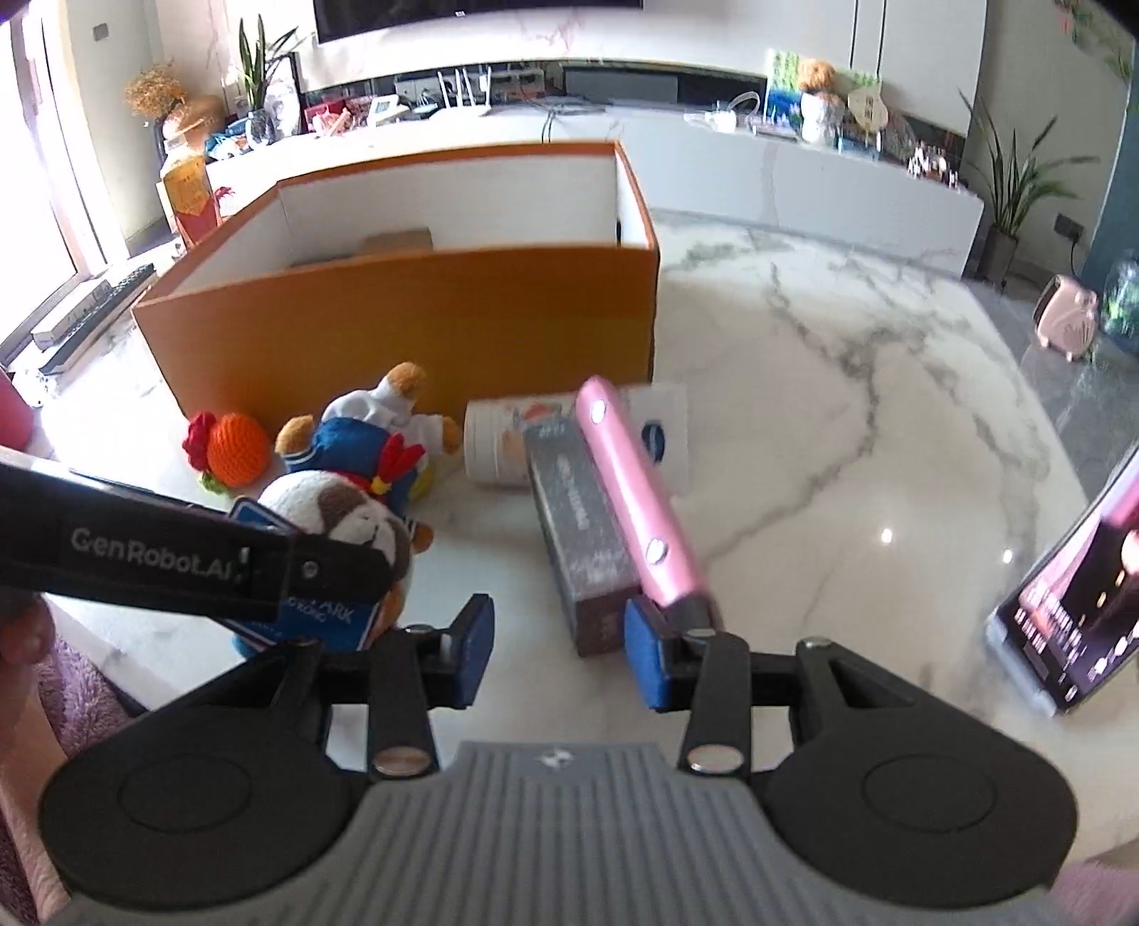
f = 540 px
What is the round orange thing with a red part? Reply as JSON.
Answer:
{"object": "small knitted or crocheted ornament"}
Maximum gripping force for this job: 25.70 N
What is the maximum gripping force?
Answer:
25.70 N
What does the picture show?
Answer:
A black and grey two-jawed gripper reaches over a white marble-patterned table holding a large orange box, plush toys and other small items in a living room.
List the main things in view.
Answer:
Gripper, open box, plush toys, printed cylinder, dark slim box, pink wand-like object, phone, plants
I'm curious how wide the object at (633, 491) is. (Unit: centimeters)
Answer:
1.9cm
